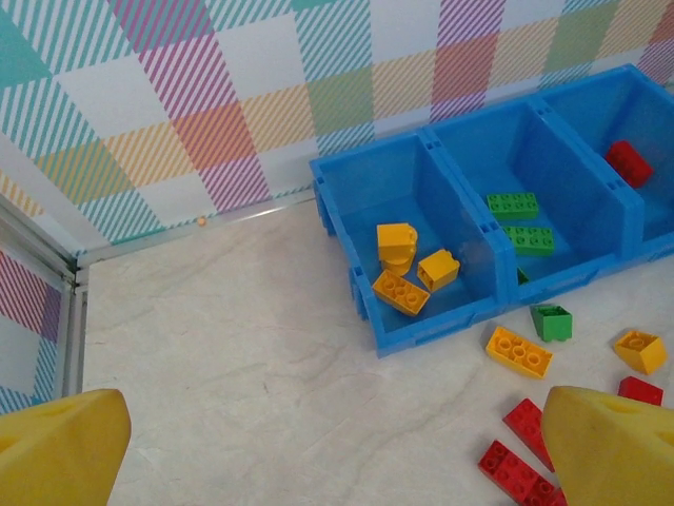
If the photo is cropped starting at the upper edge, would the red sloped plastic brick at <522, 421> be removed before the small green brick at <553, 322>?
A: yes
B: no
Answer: B
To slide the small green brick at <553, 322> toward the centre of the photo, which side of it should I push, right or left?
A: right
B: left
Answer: A
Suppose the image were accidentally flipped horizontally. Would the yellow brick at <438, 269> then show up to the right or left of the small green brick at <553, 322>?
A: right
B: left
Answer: A
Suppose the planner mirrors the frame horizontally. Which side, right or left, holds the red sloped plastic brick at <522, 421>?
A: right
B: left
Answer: B
